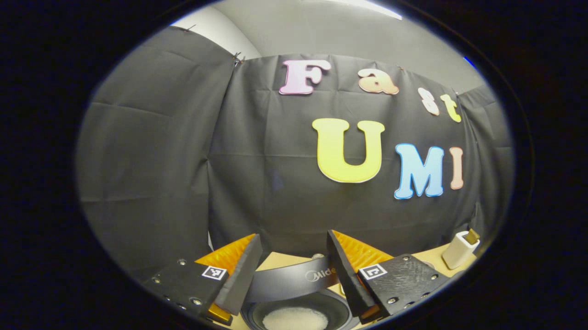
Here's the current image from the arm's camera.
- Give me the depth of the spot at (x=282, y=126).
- 27.4 inches
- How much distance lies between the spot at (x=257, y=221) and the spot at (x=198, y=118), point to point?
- 26.7 inches
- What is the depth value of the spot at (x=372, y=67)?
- 26.2 inches
